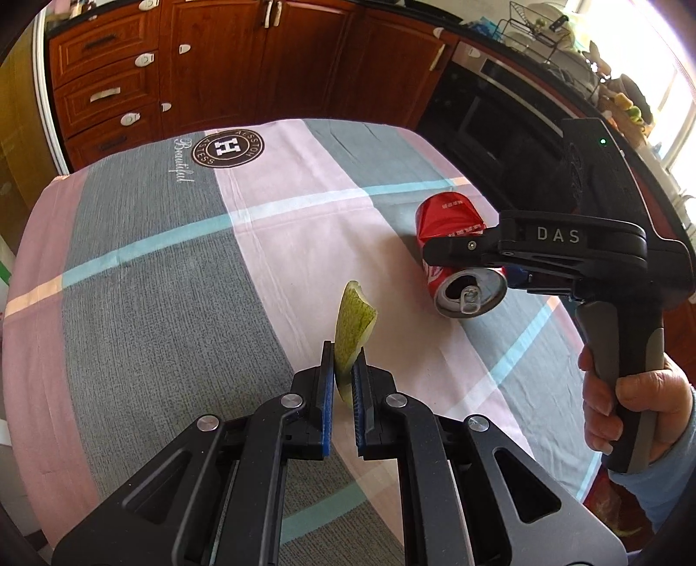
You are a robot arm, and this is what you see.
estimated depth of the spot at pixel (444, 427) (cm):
7
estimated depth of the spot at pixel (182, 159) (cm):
22
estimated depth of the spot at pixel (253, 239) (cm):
19
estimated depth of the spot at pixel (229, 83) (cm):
76
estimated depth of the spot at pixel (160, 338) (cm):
14
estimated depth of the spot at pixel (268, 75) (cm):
82
